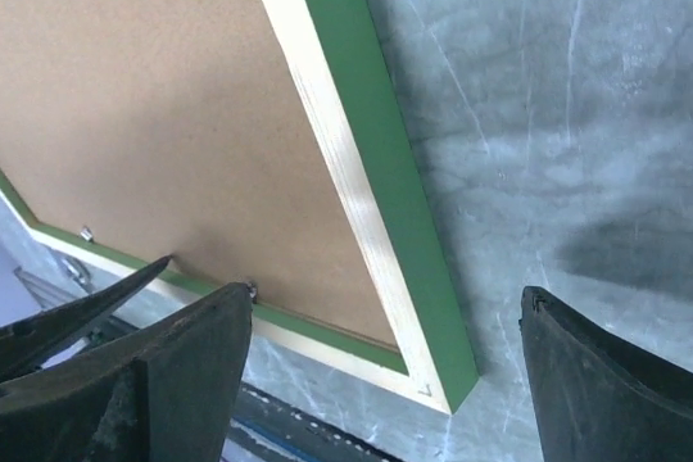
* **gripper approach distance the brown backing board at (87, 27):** 11.9cm.
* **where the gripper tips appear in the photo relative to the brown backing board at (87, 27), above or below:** Below.
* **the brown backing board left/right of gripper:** Left.
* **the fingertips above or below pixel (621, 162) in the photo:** Below.
